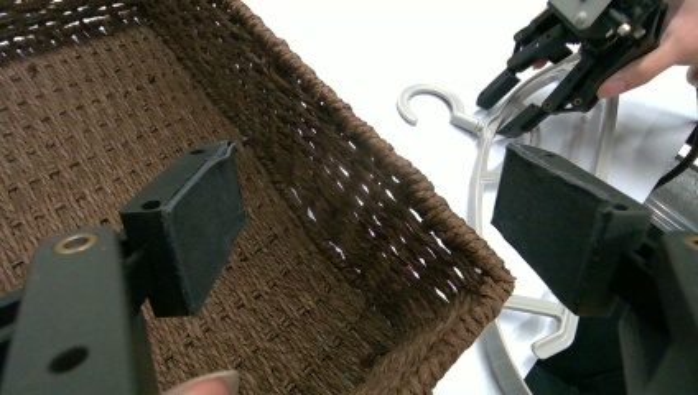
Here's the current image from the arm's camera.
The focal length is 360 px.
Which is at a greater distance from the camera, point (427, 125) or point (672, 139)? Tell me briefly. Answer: I'd go with point (672, 139).
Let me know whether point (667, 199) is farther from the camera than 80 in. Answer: nope
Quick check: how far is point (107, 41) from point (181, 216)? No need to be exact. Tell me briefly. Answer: It's about 13 in.
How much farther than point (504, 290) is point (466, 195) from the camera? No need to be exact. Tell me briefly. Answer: Roughly 7 in farther from the camera.
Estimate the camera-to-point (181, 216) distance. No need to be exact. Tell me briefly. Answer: Roughly 3 in.
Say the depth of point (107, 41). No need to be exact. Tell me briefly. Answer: Around 12 in.
